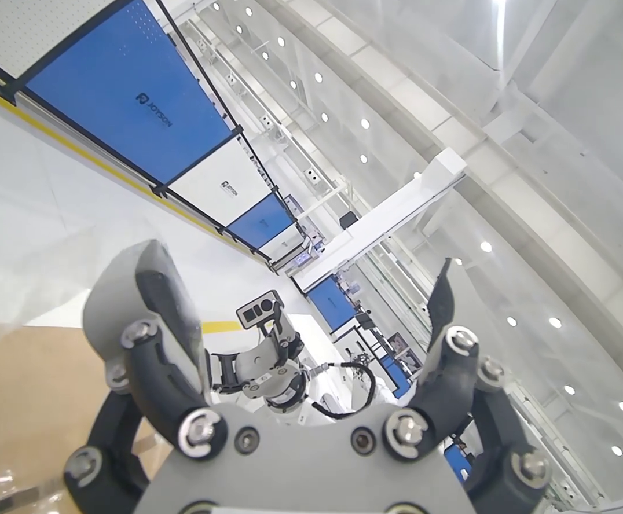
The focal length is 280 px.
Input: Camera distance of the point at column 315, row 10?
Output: About 19.7 feet.
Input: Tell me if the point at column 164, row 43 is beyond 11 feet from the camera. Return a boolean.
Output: False
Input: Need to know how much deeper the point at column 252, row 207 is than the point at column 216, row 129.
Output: About 4.7 feet.
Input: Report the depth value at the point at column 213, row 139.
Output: About 9.0 feet.
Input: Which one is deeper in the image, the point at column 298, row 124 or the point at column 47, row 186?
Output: The point at column 298, row 124.
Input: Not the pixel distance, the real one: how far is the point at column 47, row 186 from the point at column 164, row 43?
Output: About 4.1 feet.
